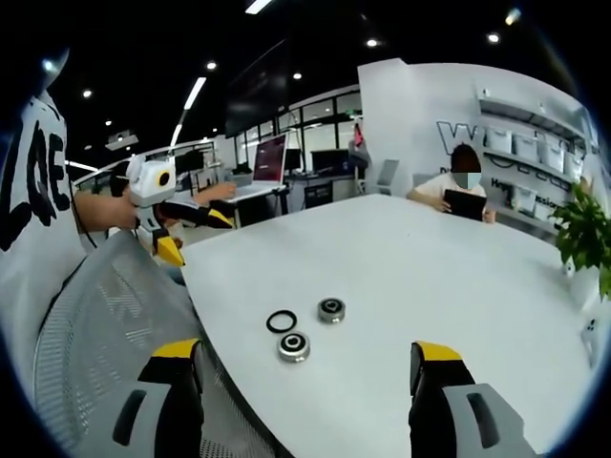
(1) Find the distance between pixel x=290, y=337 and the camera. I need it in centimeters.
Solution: 23.9 centimeters
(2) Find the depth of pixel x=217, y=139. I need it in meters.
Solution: 3.896 meters
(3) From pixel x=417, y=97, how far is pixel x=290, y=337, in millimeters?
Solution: 2511 millimeters
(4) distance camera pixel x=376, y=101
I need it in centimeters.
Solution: 189.5 centimeters
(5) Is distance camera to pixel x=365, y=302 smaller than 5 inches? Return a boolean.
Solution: false
